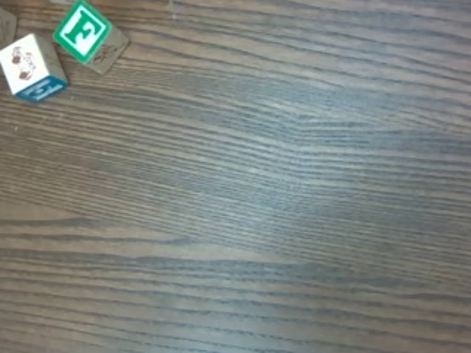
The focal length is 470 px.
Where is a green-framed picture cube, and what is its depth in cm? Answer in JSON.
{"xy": [89, 38], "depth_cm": 29.2}
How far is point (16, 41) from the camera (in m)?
0.304
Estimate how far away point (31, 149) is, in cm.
33.9
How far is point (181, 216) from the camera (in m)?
0.315
